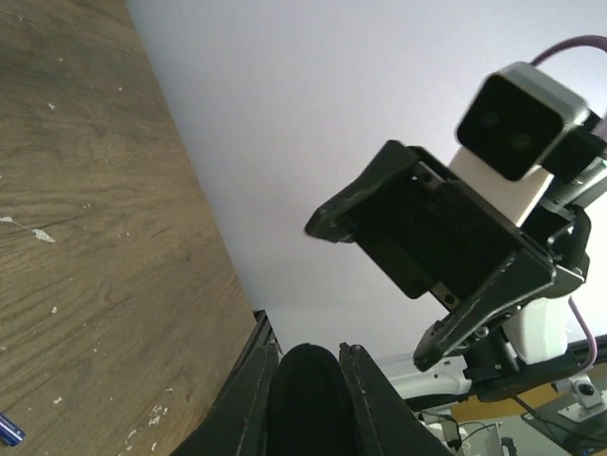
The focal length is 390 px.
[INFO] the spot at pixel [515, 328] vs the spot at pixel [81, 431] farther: the spot at pixel [515, 328]
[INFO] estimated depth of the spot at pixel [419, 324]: 841 mm
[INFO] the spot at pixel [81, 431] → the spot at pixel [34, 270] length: 147 mm
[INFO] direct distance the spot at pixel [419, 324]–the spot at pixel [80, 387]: 671 mm
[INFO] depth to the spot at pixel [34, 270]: 346 mm
